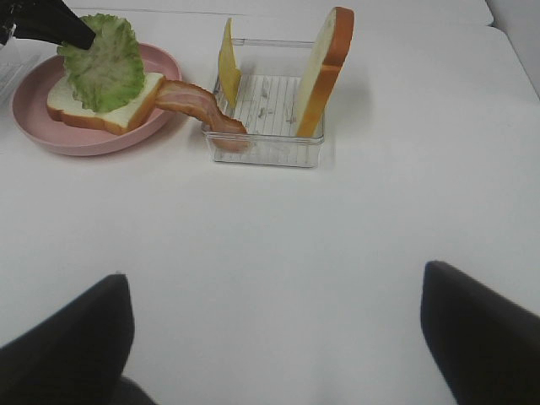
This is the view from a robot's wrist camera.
[request] Compared to the bread slice at pixel x=122, y=120, does the orange crust at pixel x=331, y=67 lie to the left or the right in this wrist-camera image?
1: right
2: left
[reply] 1
[request] In which vertical direction within the image would the gripper move away from the orange crust at pixel x=331, y=67?
1: up
2: down
[reply] 2
